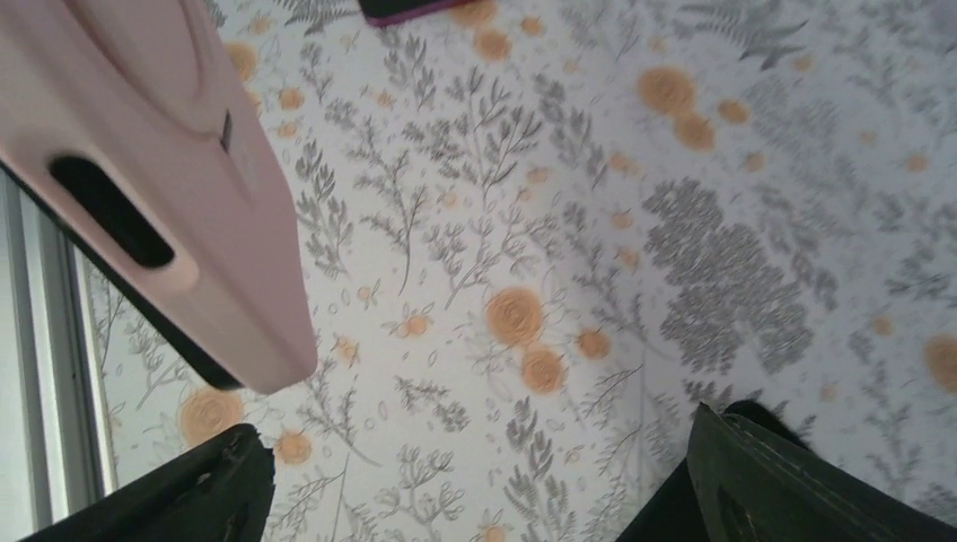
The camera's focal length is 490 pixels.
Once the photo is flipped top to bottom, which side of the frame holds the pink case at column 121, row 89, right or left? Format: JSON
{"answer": "left"}
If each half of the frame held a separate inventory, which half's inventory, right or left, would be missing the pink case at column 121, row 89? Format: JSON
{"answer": "right"}
